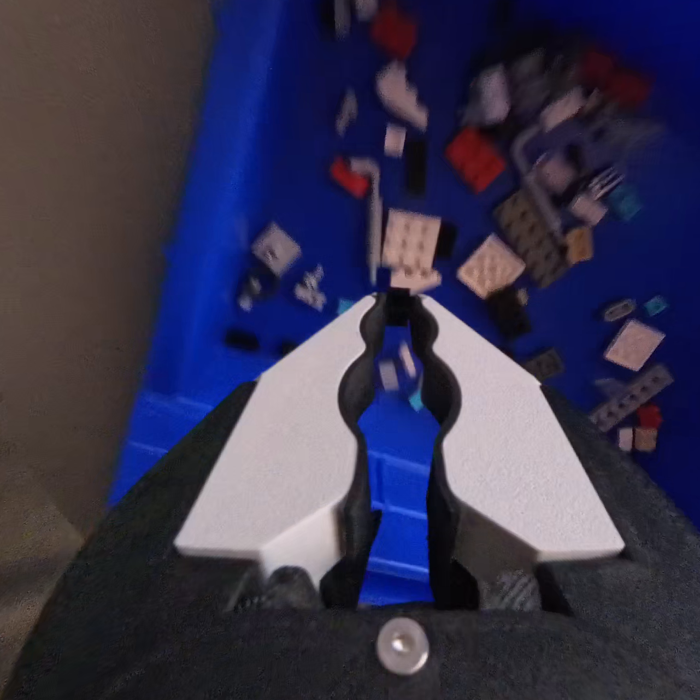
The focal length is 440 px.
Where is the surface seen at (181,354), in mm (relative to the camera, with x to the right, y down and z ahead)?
(-63, 2, 183)

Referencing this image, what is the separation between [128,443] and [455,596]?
0.129 m

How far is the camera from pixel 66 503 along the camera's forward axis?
29.0cm

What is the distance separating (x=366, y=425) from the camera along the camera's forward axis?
0.727ft

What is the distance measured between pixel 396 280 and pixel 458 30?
102 millimetres

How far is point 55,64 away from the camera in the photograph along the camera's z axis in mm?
183

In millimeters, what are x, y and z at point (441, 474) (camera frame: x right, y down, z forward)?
(17, 22, 75)

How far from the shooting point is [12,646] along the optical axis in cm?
160.0

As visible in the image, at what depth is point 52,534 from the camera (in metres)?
1.382

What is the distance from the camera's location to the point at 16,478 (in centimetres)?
129.2

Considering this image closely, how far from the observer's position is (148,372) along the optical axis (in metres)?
0.187

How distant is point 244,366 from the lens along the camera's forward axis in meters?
0.226

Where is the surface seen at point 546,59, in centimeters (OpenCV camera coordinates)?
(7.9, -11.5, 16.4)

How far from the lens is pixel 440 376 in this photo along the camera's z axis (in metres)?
0.101
